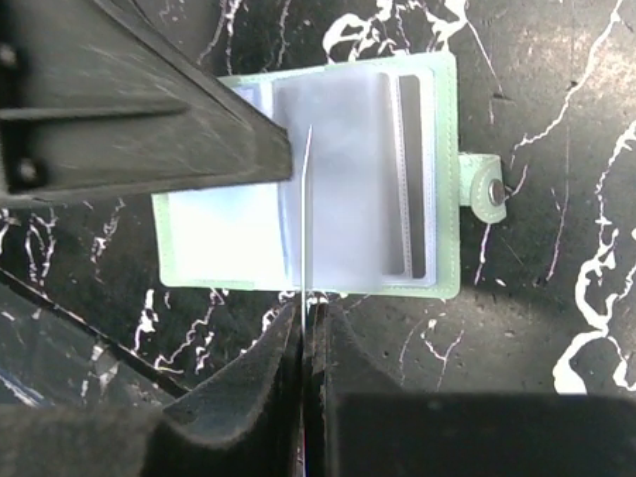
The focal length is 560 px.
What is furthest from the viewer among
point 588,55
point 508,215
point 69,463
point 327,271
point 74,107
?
point 327,271

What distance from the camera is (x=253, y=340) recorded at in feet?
0.95

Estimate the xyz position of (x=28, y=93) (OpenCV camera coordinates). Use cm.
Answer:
(-7.8, -3.9, 15.2)

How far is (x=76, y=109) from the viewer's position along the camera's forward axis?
0.499 feet

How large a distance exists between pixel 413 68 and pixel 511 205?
70 millimetres

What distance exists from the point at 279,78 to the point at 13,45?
0.13 metres

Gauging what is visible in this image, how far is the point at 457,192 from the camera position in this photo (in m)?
0.23

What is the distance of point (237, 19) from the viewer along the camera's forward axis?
0.871 ft

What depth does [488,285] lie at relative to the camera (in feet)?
0.77

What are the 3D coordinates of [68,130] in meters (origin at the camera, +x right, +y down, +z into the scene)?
(-0.069, -0.030, 0.156)

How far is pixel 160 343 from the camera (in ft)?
1.04

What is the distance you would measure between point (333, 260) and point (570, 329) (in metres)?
0.11

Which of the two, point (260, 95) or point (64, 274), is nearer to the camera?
point (260, 95)

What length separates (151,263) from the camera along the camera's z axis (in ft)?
1.02

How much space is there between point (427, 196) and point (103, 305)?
0.21m

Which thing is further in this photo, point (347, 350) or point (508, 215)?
point (508, 215)

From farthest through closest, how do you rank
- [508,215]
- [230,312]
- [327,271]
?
[230,312], [327,271], [508,215]

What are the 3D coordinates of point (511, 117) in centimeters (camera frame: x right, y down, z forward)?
(7.8, -4.9, 22.2)

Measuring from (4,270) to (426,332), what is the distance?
0.28 m

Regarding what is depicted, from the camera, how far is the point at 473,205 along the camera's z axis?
21.9 centimetres

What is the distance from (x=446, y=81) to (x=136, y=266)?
196 millimetres

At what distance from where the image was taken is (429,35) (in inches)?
9.06

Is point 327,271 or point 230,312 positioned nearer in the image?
point 327,271
